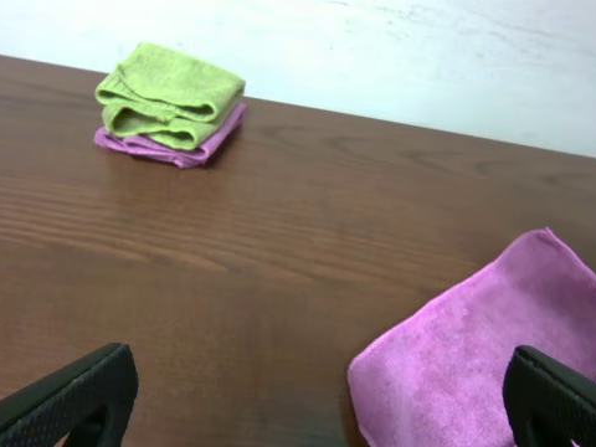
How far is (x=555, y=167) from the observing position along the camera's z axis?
57.8cm

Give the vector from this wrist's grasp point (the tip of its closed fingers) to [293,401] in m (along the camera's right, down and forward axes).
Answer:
(-0.006, 0.076, 0.154)

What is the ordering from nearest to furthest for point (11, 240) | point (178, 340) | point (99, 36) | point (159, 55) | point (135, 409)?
point (135, 409)
point (178, 340)
point (11, 240)
point (159, 55)
point (99, 36)

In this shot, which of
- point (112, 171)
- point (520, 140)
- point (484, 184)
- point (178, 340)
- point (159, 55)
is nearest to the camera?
point (178, 340)

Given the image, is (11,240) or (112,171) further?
(112,171)

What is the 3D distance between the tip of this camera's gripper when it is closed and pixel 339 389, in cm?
18.2

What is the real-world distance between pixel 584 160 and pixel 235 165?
21.78 inches

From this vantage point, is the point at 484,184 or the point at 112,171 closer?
the point at 112,171

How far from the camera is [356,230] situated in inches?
15.39

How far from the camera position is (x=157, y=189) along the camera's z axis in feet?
1.288

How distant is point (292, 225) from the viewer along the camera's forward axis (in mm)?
381

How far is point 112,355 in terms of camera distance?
3.49 inches

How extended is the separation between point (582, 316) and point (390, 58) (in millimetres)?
420

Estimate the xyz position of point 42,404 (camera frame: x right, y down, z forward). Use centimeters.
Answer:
(-4.2, 3.0, 6.8)

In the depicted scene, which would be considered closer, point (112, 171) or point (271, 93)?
point (112, 171)

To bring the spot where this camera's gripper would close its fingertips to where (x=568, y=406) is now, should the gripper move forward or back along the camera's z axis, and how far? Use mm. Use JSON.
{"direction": "back", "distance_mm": 25}

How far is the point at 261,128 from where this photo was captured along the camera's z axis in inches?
20.69

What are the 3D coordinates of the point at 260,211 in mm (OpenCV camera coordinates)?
(-36, -11, 391)

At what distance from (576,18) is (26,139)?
2.338 feet

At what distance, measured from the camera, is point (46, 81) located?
0.536m

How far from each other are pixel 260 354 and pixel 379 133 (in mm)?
393

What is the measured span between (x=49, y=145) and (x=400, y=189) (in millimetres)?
377

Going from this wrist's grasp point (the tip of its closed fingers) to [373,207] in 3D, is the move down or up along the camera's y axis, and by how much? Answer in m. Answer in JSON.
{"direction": "up", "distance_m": 0.050}

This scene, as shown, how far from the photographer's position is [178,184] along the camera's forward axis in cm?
40.5

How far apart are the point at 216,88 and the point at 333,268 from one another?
0.237 m

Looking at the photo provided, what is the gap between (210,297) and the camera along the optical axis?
30.2 centimetres

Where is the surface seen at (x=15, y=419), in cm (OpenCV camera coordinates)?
(-4.3, 3.0, 6.2)
